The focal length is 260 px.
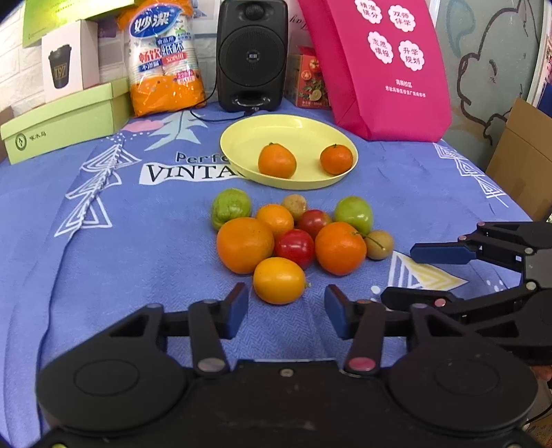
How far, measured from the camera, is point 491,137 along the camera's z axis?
87.0 centimetres

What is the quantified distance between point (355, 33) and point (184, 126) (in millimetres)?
341

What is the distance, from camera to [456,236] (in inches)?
9.60

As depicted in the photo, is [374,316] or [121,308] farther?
[121,308]

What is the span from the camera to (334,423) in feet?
0.135

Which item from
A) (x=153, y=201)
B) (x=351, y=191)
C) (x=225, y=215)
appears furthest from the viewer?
(x=351, y=191)

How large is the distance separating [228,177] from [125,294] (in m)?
0.176

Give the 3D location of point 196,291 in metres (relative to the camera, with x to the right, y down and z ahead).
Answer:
(-0.063, 0.045, 0.173)

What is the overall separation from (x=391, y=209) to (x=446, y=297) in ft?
0.526

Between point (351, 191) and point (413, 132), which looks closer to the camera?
point (351, 191)

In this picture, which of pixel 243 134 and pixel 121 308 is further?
pixel 243 134

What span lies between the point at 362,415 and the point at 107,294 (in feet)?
0.617

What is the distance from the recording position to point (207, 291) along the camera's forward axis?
0.175 m

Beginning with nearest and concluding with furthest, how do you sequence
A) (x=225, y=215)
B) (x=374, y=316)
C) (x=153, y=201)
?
(x=374, y=316)
(x=225, y=215)
(x=153, y=201)

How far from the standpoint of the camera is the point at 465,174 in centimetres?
38.1

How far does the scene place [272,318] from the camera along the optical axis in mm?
165

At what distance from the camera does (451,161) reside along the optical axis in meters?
0.412

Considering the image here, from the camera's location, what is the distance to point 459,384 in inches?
1.73

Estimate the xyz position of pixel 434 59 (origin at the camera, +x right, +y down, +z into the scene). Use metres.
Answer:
(0.333, -0.379, 0.415)

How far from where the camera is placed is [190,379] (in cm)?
5.4

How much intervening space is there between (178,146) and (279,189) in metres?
0.164

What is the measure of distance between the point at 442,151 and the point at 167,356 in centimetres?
56.1

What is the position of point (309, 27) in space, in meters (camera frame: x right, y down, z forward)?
(0.046, -0.388, 0.387)
